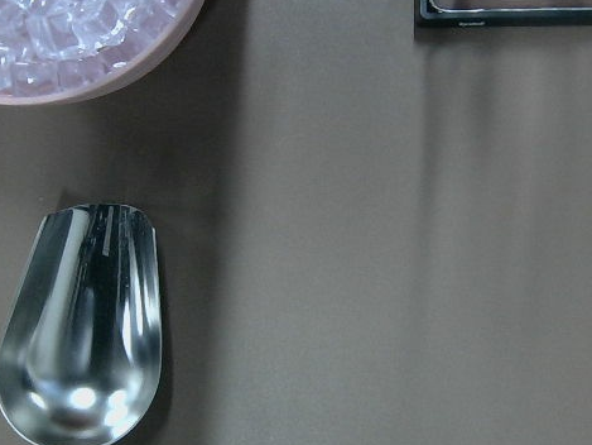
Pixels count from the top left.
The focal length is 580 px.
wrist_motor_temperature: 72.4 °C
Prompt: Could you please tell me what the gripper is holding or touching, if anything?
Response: Nothing that can be seen

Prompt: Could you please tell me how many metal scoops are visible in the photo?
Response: One metal scoop

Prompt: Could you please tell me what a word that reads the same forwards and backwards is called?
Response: A word that reads the same in both directions is called a palindrome.

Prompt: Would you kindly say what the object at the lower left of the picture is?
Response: A shiny metal scoop

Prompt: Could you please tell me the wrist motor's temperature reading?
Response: 72.4 °C

Prompt: Next, the distance between the metal scoop located at (81,331) and the spot at (179,127). (Unit: cm)
Response: approx 14.2 cm

